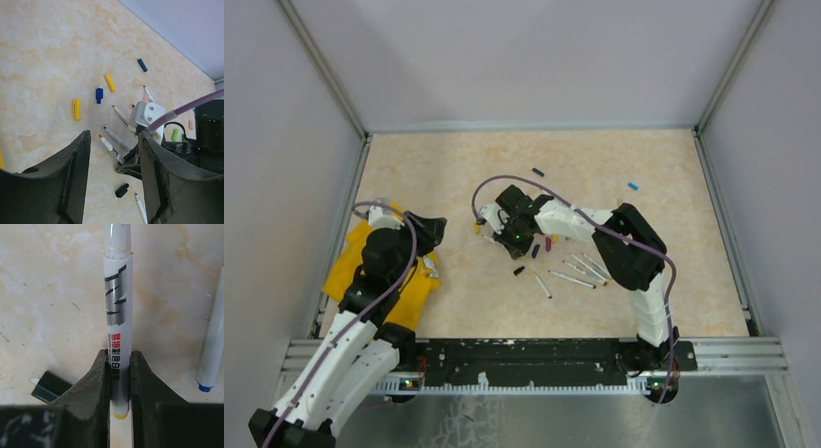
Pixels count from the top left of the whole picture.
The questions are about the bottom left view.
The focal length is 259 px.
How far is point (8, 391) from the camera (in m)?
0.172
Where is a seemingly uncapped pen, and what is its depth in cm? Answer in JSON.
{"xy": [117, 269], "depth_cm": 9.2}
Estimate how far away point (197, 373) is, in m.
0.148
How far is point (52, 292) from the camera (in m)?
0.141
